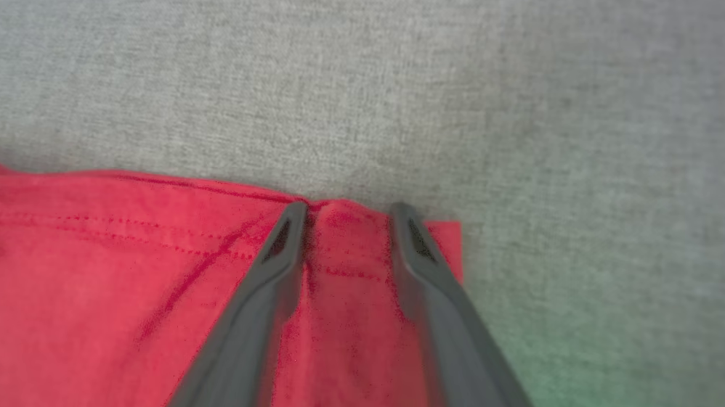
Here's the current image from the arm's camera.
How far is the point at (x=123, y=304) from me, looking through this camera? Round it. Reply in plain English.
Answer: 11 centimetres or so.
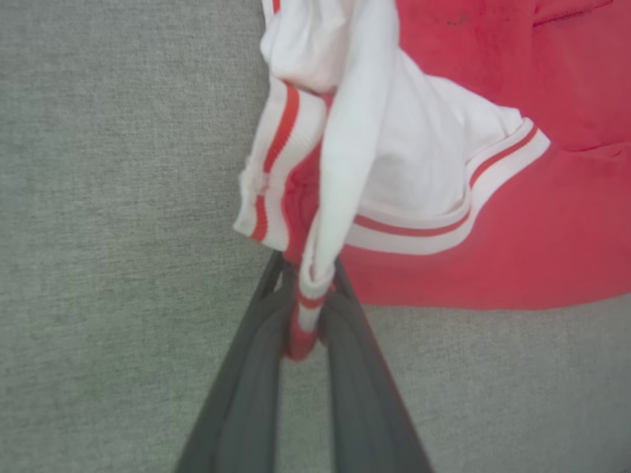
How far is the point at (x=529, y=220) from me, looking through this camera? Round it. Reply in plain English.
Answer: 16 centimetres or so.
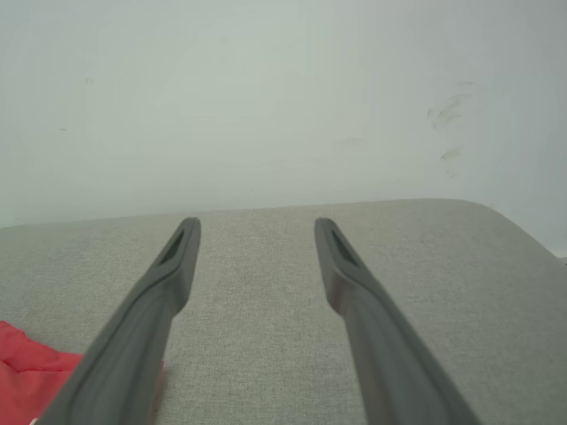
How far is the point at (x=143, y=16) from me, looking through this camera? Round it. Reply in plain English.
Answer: 51 centimetres or so.
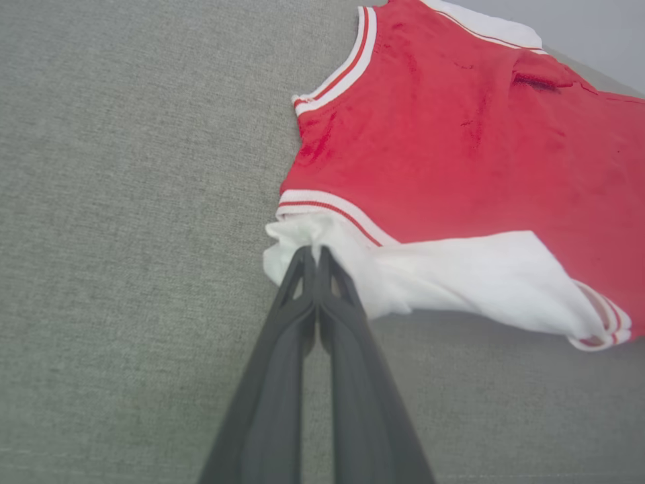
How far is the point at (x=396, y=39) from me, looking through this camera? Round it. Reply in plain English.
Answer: 26 centimetres or so.
